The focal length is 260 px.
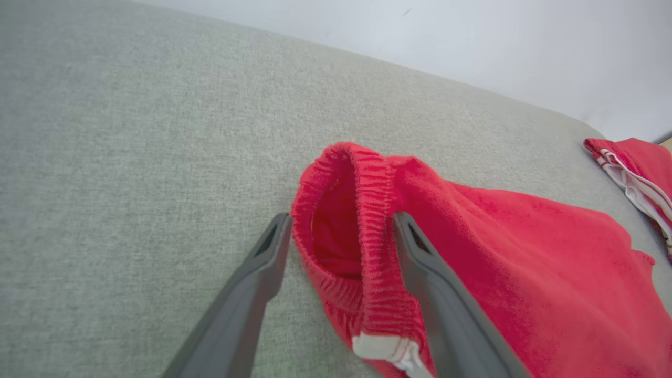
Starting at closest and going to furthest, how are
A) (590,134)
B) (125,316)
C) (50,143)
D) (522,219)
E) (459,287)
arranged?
(459,287), (125,316), (50,143), (522,219), (590,134)

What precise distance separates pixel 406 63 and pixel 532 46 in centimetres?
27.9

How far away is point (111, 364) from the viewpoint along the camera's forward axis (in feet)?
0.284

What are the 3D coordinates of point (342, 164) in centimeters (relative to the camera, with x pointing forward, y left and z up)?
(11.3, -0.3, 1.6)

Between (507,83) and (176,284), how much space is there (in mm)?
756

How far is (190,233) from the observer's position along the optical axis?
11.6 centimetres

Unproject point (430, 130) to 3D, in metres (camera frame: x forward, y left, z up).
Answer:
(0.227, -0.084, 0.062)

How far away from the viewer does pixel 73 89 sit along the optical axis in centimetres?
13.7

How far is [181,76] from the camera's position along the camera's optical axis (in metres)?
0.168

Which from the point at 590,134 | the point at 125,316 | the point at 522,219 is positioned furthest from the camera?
the point at 590,134

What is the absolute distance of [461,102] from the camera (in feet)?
0.968

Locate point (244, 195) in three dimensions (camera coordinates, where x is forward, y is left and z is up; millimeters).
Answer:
(134, 48, 3)

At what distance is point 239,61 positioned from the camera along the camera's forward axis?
0.650ft

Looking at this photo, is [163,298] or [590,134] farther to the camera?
[590,134]

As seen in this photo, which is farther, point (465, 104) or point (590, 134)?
point (590, 134)

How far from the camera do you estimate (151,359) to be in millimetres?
91

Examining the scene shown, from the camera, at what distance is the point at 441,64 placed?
20.93 inches

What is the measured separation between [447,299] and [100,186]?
150 millimetres

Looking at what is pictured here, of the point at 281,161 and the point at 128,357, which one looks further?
the point at 281,161

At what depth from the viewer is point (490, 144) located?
0.253 m

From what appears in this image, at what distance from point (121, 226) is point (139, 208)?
0.034ft

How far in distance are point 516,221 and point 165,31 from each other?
0.297 metres

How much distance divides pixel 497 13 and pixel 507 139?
0.358m
